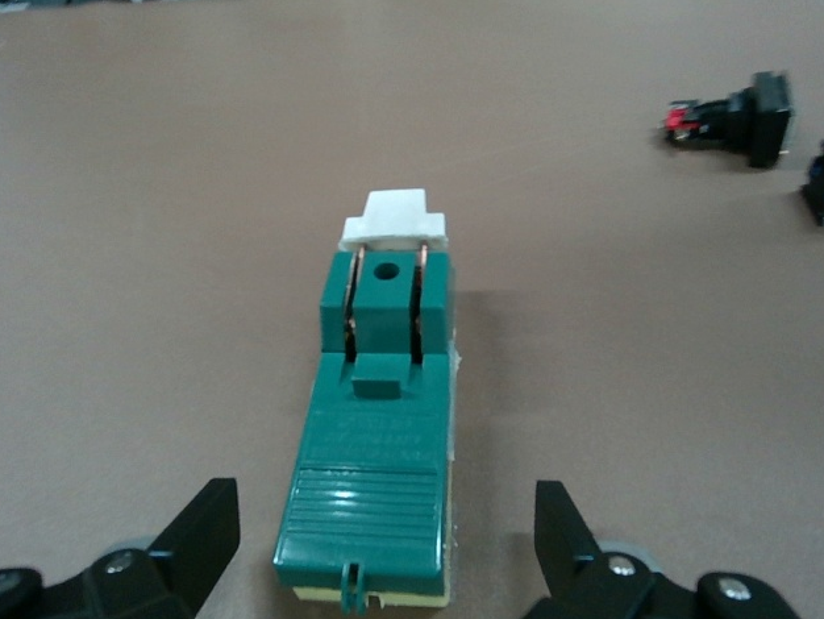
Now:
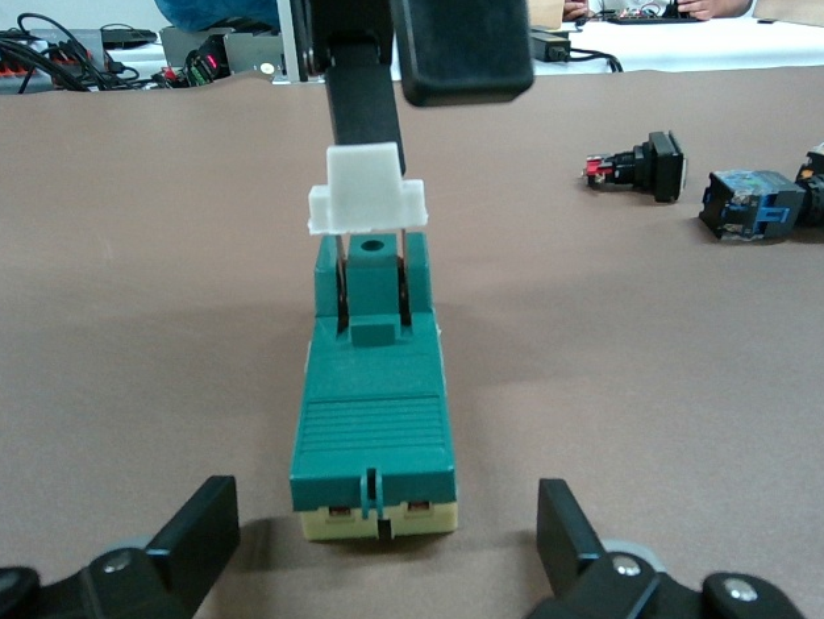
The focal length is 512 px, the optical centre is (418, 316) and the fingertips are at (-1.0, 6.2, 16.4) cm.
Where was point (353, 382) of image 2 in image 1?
[349, 446]
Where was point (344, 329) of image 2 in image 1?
[350, 367]
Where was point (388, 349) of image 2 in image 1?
[392, 405]
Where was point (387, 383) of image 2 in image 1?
[385, 452]
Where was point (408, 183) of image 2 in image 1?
[431, 216]
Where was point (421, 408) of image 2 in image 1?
[416, 489]
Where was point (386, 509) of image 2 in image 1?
[372, 591]
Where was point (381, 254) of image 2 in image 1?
[394, 285]
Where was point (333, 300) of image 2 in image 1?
[341, 334]
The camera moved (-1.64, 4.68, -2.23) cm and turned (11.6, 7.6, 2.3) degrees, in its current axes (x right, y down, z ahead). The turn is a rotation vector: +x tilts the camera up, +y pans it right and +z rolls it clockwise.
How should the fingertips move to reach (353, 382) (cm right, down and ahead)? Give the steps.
Match in image 1: (349, 446)
Lens distortion: small
Without the rotation = (349, 446) rotated by (-11.6, -7.6, -2.3) degrees = (278, 574)
Disparity in y = 574 - 382 = 192 px
Pixels from centre = 574 - 316 = 258 px
Depth = (focal length * move down - pixels from centre * move ahead) / disparity = (512 * 4.68 - 258 * (-2.23)) / 192 = (2396.16 - (-575.34)) / 192 = 2971.5 / 192 = 15.5 cm
Right of the camera = (x - centre x) * depth / focal length = (353 - 418) * 15.5 / 512 = -2.0 cm
Down from the camera = (y - centre y) * depth / focal length = (382 - 316) * 15.5 / 512 = 2.0 cm
From the fingertips = (right, down, depth) - fingertips = (-2.0, 2.0, 15.5) - (-1.0, 6.2, 16.4) = (-1.0, -4.2, -0.9) cm
Between the fingers? no
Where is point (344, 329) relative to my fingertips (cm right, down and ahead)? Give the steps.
Match in image 1: (350, 367)
Lens distortion: small
Without the rotation = (350, 367) rotated by (-11.6, -7.6, -2.3) degrees = (279, 483)
Disparity in y = 483 - 329 = 154 px
Pixels from centre = 483 - 316 = 167 px
Depth = (focal length * move down - pixels from centre * move ahead) / disparity = (512 * 4.68 - 167 * (-2.23)) / 154 = (2396.16 - (-372.41)) / 154 = 2768.57 / 154 = 18.0 cm
Right of the camera = (x - centre x) * depth / focal length = (344 - 418) * 18.0 / 512 = -2.6 cm
Down from the camera = (y - centre y) * depth / focal length = (329 - 316) * 18.0 / 512 = 0.5 cm
From the fingertips = (right, down, depth) - fingertips = (-2.6, 0.5, 18.0) - (-1.0, 6.2, 16.4) = (-1.6, -5.7, 1.6) cm
Between the fingers? no
